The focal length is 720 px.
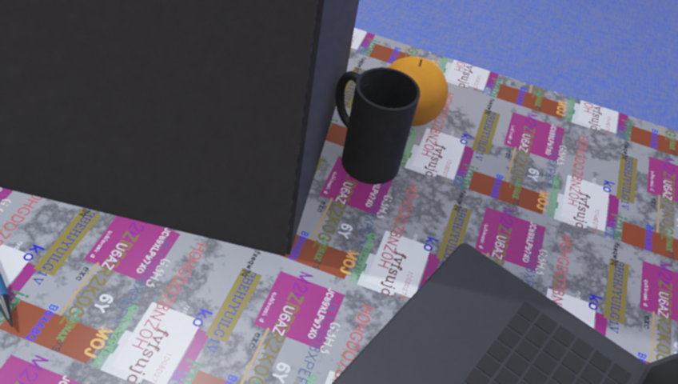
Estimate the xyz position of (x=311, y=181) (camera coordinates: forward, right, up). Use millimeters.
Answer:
(749, -29, 11)

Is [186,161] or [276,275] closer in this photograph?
[186,161]

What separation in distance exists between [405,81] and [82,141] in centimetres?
32.1

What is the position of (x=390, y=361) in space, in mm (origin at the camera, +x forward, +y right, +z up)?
(624, 45, -147)

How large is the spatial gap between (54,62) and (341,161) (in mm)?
326

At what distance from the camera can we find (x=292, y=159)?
1.963 ft

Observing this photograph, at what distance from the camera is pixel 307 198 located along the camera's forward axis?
750 mm

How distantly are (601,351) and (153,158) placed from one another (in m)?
0.442

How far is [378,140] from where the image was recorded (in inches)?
28.65

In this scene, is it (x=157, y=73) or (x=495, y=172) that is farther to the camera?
(x=495, y=172)

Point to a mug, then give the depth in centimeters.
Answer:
(376, 124), 71.3 centimeters

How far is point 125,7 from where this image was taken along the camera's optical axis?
519 millimetres

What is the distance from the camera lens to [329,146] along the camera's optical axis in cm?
80.8

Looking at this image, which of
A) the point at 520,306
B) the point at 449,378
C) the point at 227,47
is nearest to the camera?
the point at 227,47

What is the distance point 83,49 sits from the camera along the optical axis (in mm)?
556

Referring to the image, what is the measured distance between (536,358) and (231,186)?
31.4cm

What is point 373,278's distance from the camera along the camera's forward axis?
0.694 m

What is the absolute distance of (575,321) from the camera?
678mm
